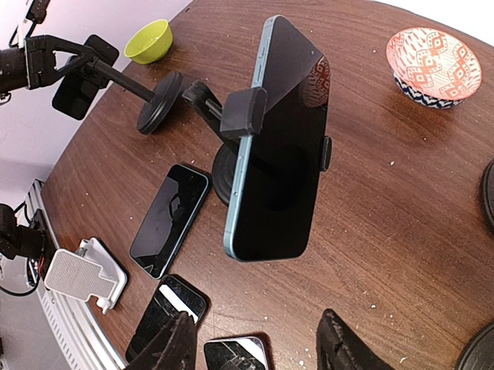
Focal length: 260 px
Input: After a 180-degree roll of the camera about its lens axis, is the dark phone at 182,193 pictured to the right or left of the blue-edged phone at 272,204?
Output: right
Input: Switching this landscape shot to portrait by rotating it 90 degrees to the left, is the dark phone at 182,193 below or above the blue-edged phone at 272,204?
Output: below
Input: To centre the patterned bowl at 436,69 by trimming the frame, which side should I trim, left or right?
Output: left
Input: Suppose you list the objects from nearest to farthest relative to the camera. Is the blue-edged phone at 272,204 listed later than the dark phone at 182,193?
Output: no
